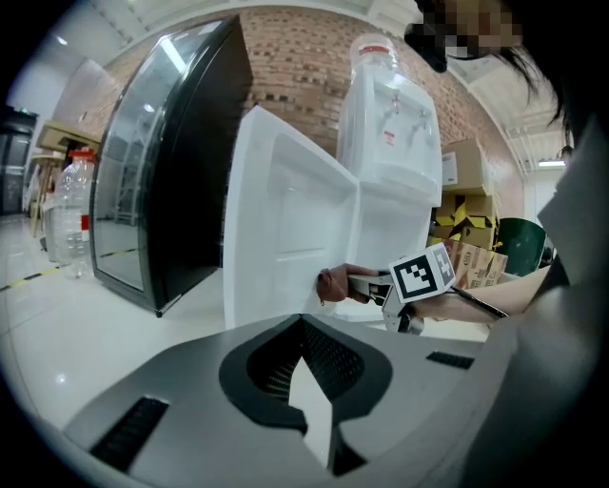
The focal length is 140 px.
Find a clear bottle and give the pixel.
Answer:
(379,57)

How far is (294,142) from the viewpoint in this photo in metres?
0.153

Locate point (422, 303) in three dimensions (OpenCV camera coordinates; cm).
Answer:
(18.1, 9.3, 17.4)

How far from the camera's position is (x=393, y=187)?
0.319m

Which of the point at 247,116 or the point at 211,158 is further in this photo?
the point at 211,158

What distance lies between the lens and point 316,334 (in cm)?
8.3

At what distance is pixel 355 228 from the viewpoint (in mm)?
340

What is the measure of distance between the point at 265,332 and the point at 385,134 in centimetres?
50.7

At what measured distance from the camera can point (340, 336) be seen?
7.1 centimetres

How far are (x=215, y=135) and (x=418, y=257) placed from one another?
67.6 centimetres

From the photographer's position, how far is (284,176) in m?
0.195

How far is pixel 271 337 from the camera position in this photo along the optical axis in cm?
7.2

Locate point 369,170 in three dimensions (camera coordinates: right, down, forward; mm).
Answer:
(156, -176, 306)

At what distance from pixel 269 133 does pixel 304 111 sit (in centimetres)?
72.2

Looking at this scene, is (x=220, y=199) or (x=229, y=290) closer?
(x=229, y=290)

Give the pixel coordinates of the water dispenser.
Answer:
(390, 133)

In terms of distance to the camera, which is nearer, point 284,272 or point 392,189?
point 284,272

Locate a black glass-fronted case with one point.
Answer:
[171, 162]

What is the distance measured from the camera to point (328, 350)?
2.86 inches

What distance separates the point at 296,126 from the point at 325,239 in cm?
64.1
